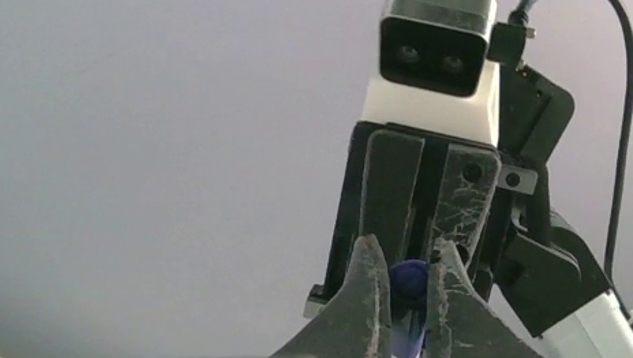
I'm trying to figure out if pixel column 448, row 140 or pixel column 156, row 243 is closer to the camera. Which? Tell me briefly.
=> Pixel column 448, row 140 is the nearer one.
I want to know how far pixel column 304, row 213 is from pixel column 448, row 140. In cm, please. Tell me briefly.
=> I get 52.6 centimeters.
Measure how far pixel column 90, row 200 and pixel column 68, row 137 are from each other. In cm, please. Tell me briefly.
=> About 8.2 centimeters, straight-line.
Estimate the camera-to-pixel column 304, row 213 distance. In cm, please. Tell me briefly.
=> Estimated at 73.5 centimeters.
